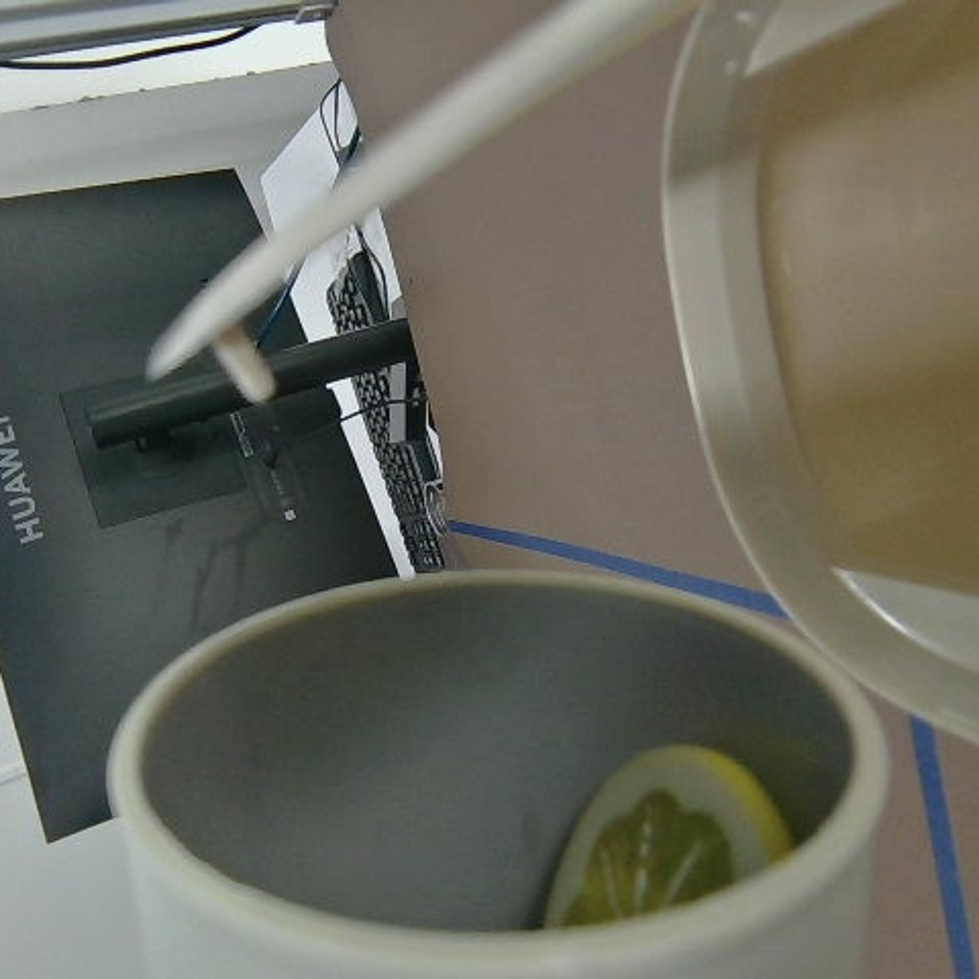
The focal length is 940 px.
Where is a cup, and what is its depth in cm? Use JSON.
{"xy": [353, 780], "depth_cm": 15.1}
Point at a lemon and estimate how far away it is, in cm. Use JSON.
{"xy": [680, 825], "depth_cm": 12.5}
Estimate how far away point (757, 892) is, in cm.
8.7
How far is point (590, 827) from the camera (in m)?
0.14
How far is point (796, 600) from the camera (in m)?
0.17
